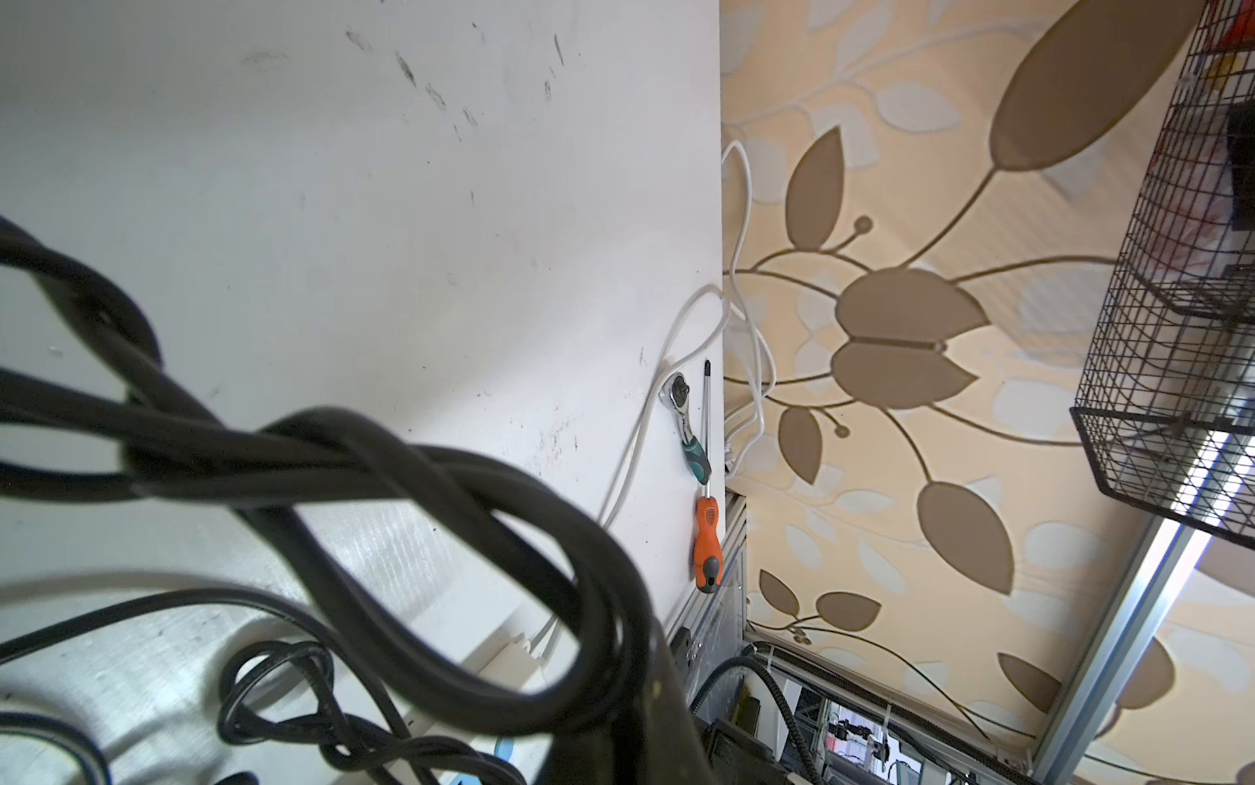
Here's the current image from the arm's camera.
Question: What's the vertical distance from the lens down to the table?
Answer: 185 mm.

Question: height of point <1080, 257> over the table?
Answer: 287 mm.

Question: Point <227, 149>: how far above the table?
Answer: 0 mm.

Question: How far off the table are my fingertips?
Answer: 142 mm.

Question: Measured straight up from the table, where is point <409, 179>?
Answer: 0 mm.

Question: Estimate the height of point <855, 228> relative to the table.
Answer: 113 mm.

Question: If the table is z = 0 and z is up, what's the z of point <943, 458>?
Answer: 226 mm.

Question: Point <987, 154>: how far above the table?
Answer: 210 mm.

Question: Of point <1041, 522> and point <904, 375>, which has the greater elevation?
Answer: Point <1041, 522>.

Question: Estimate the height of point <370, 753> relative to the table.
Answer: 29 mm.

